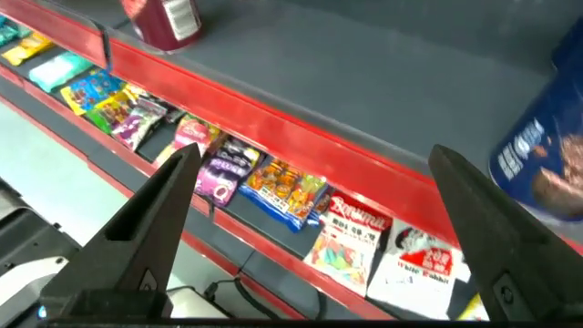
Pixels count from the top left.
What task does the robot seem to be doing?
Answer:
Handling items on store shelves
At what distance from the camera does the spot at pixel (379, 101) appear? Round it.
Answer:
24 cm
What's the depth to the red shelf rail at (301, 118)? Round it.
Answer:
24 cm
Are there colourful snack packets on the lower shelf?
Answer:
Yes, there are
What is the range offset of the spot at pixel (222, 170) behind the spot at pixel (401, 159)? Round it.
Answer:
49 cm
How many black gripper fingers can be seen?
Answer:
Two
